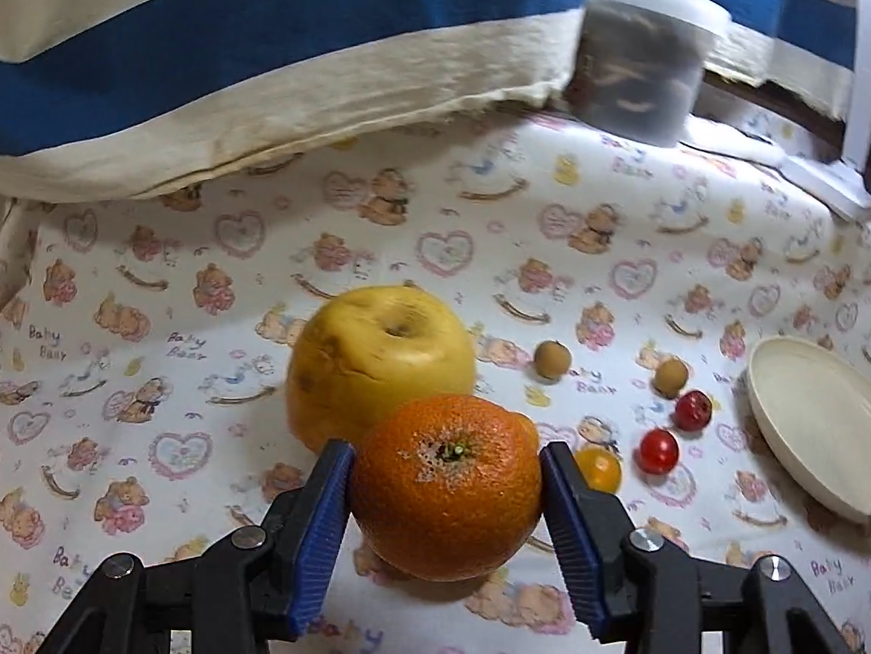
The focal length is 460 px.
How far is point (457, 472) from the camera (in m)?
0.099
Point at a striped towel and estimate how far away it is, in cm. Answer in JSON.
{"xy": [110, 13], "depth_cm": 13.9}
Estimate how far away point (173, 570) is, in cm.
6.8
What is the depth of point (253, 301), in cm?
29.0
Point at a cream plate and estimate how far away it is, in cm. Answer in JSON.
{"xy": [794, 408], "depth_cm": 27.7}
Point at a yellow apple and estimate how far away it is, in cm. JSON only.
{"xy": [379, 347], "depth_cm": 18.1}
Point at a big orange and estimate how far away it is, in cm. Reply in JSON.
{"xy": [446, 478], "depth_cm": 9.8}
